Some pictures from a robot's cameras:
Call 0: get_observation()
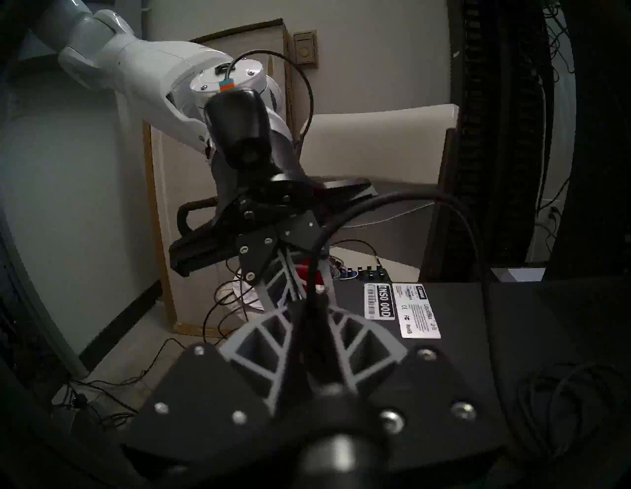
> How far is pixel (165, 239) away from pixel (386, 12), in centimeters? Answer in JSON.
{"result_cm": 129.2}
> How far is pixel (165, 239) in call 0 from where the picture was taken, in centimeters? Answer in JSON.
{"result_cm": 104.2}
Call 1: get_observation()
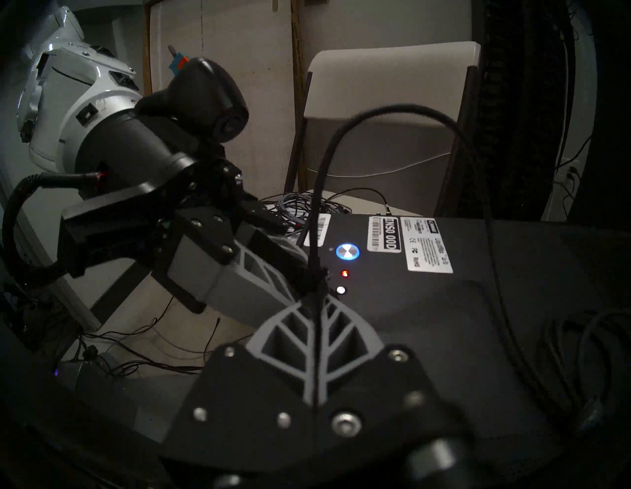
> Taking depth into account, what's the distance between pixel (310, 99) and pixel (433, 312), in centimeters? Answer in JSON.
{"result_cm": 74.8}
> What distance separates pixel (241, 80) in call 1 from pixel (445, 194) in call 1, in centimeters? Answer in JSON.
{"result_cm": 75.2}
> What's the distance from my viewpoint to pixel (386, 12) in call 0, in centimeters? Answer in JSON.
{"result_cm": 73.0}
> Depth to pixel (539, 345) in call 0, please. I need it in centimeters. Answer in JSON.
{"result_cm": 14.8}
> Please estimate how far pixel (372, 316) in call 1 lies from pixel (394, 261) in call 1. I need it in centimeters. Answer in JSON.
{"result_cm": 5.1}
